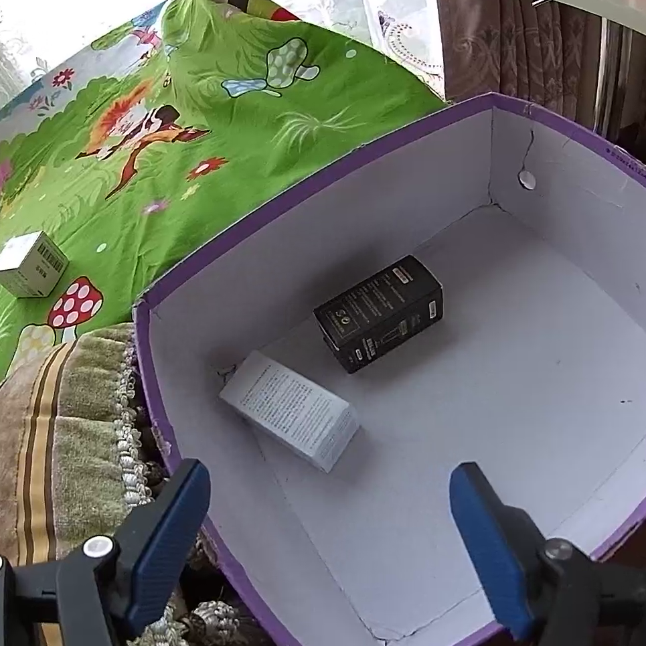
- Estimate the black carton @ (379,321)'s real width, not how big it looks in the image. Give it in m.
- 0.052 m
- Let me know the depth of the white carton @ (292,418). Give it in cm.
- 25.0 cm
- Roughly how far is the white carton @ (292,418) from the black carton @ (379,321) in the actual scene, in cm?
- 8.3 cm
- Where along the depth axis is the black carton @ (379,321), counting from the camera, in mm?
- 266 mm
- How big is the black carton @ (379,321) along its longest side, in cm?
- 8.7 cm
